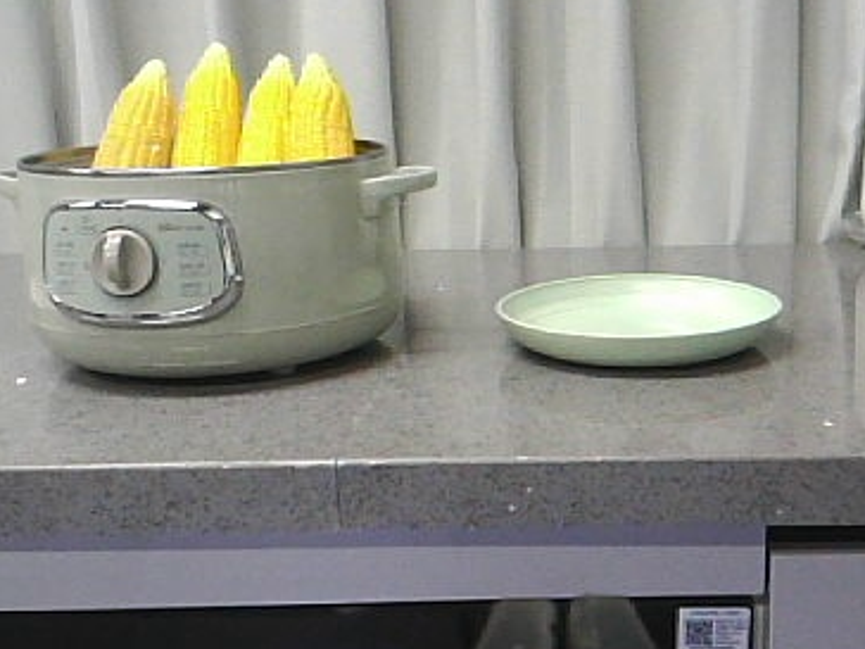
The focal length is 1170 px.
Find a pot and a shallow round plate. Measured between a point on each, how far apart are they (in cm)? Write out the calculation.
Pot: at (193, 272), depth ≈ 69.1 cm
Shallow round plate: at (609, 319), depth ≈ 86.6 cm
Gap across the image ≈ 25.1 cm
Depth gap = 86.6 − 69.1 = 17.5 cm
Distance = √(gap across the image² + depth gap²) = √(25.1² + 17.5²) = 30.6 cm
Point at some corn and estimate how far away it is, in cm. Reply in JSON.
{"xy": [141, 129], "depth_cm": 82.9}
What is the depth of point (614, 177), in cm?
119.2
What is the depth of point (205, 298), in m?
0.696
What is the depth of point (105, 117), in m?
1.179
